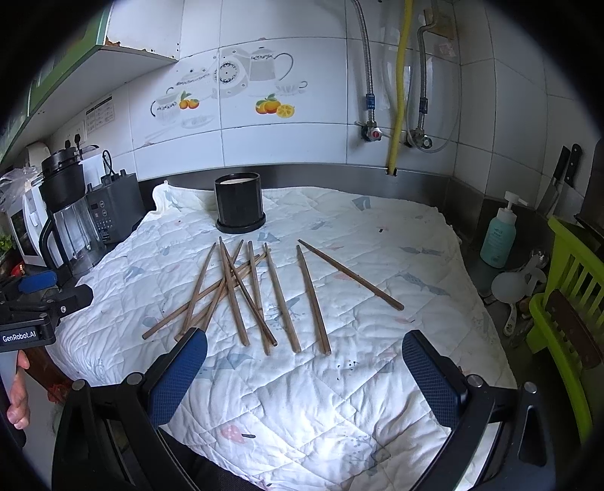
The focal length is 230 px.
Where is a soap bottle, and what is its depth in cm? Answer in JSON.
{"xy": [498, 236], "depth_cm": 34.8}
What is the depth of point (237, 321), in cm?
27.4
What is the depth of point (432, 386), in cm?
6.9
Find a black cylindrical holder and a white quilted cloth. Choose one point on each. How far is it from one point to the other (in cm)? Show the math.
Black cylindrical holder: at (239, 202), depth ≈ 44.9 cm
White quilted cloth: at (378, 264), depth ≈ 37.4 cm
Difference across the image ≈ 28.4 cm
Depth difference = 44.9 - 37.4 = 7.5 cm
Total distance = √(difference across the image² + depth difference²) = √(28.4² + 7.5²) = 29.4 cm
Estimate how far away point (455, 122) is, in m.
0.46
